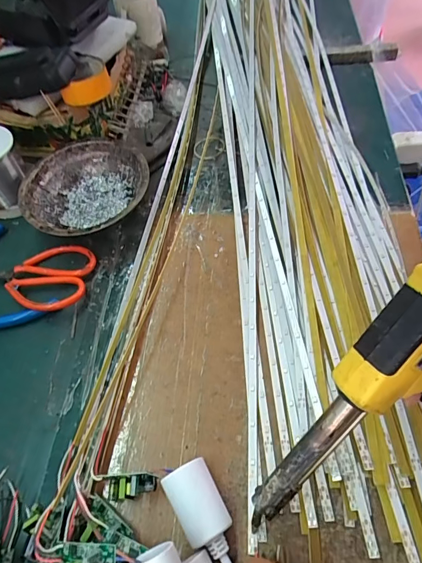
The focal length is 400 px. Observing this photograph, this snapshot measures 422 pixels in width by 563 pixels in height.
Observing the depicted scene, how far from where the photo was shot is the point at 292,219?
14.42 inches

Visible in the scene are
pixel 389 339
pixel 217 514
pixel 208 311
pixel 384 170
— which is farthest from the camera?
pixel 384 170

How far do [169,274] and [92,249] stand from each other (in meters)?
0.089

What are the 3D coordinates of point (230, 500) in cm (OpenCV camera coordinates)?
(1.3, 14.3, 26.2)

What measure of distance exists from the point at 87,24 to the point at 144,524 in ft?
1.594

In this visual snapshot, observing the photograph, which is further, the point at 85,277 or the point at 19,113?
the point at 19,113

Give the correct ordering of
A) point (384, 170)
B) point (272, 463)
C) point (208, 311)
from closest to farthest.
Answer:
point (272, 463), point (208, 311), point (384, 170)

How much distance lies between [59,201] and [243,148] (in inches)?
8.30

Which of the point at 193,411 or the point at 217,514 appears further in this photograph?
the point at 193,411

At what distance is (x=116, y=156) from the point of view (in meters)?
0.431

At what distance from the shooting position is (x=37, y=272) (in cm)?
37.6

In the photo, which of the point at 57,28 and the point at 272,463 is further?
the point at 57,28

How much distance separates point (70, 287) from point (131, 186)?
0.130m

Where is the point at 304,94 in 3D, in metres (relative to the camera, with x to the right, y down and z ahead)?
(0.112, -0.224, 0.478)

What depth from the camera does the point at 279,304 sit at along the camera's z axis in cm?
33.6

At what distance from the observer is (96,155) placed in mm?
436

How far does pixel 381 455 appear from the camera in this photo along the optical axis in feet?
0.832

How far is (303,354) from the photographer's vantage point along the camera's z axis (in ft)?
0.991

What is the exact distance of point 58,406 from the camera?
0.311 metres

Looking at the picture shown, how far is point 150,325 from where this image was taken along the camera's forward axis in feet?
1.109

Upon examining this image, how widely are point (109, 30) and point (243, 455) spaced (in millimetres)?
490

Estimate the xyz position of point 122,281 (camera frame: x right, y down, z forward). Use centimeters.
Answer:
(-8.3, 0.0, 37.4)

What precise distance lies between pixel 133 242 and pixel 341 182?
0.216m
